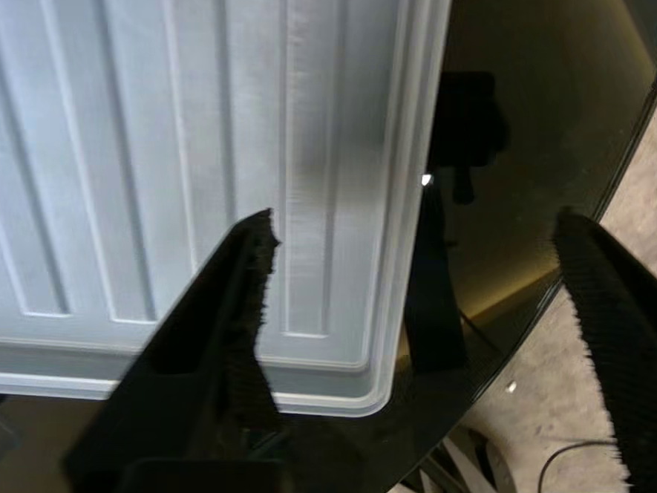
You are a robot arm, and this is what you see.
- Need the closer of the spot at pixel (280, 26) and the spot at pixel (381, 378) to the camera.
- The spot at pixel (280, 26).
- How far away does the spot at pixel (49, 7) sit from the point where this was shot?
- 15.2 centimeters.
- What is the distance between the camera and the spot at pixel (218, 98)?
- 16.1 centimeters.
